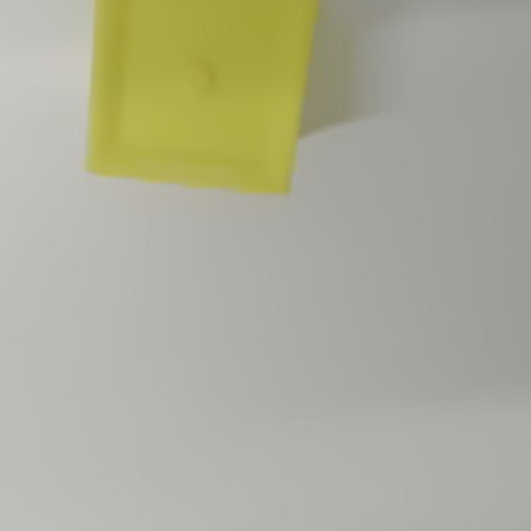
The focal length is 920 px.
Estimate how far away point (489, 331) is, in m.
0.311
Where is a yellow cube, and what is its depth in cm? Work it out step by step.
Pixel: (201, 41)
Edges: (95, 59), (305, 85)
Apparent size = √((305 − 95)² + (85 − 59)²) = 212 px
Physical size ≈ 5.2 cm
Distance from the camera = focal length × physical size / apparent size = 920 × 5.2 / 212 = 22.6 cm
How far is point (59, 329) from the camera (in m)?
0.308
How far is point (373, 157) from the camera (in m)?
0.290
